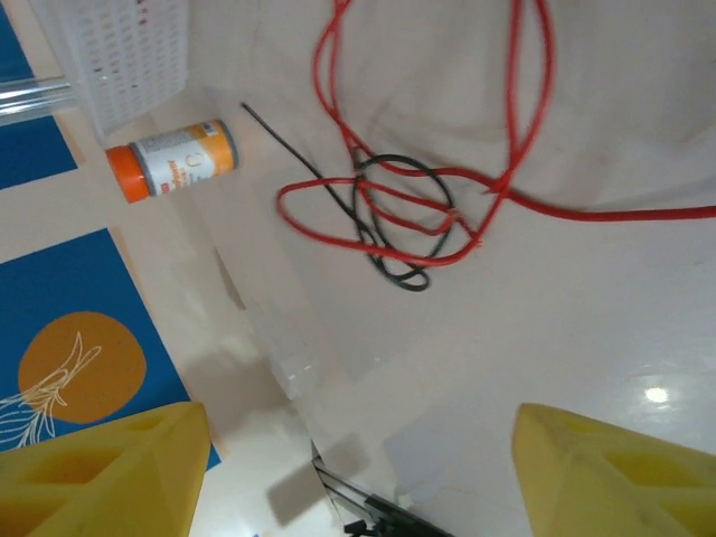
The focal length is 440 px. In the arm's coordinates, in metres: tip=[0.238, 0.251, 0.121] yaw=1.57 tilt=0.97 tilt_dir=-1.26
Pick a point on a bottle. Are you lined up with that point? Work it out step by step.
Bottle: at (173, 159)
Going straight down, the gripper lands at: (641, 240)
Offset right in the picture: about -0.355 m
Offset up in the picture: about -0.102 m (measured parallel to the ground, though from here the point appears above the landing spot)
Picture right, in the arm's axes = (cos(yaw), sin(yaw)) = (cos(1.57), sin(1.57)) = (0.001, 1.000)
Picture up, in the arm's axes = (-sin(yaw), cos(yaw)) = (-1.000, 0.001)
Move = offset right * picture right + offset up * picture up = -0.355 * (0.001, 1.000) + (-0.102) * (-1.000, 0.001) = (0.102, -0.355) m
Target = tip + move = (0.238, 0.251) + (0.102, -0.355) = (0.340, -0.104) m
Distance to move = sqrt(0.102^2 + (-0.355)^2) = 0.369 m
Lined up (within 0.02 m)? 0.369 >= 0.02, so no
